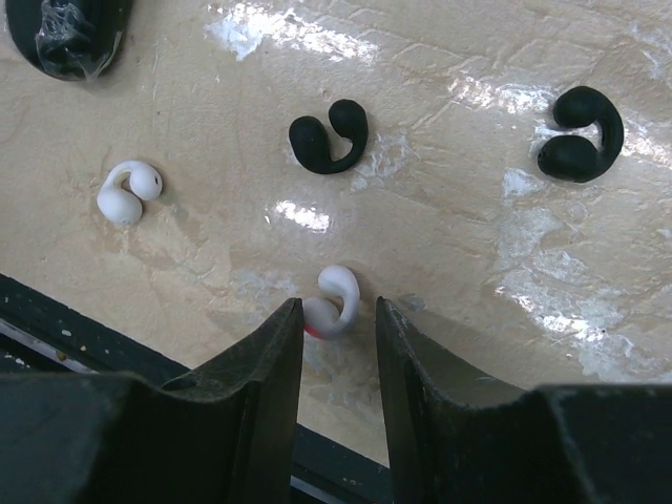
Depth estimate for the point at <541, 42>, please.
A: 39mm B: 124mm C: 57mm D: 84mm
B
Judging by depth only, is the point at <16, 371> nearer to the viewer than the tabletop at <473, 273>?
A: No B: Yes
A
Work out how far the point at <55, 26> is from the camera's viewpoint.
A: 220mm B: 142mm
B
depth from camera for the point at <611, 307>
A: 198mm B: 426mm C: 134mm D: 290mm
C
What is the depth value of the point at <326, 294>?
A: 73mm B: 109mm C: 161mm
C
